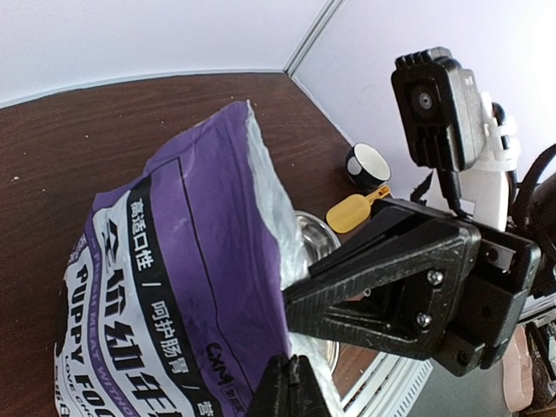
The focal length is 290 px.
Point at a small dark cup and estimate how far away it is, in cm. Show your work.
Location: (367, 168)
Endpoints: (350, 151), (382, 183)
Span in pixels = sqrt((382 - 350)**2 + (183 - 151)**2) = 45 px
True span ~ 10.4 cm
Depth = focal length * true span / span in pixels = 290 * 10.4 / 45 = 67.0 cm
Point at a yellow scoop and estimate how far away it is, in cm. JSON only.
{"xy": [352, 210], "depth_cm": 57.3}
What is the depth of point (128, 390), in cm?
12.7
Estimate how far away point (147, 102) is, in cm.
49.4
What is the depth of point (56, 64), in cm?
37.3
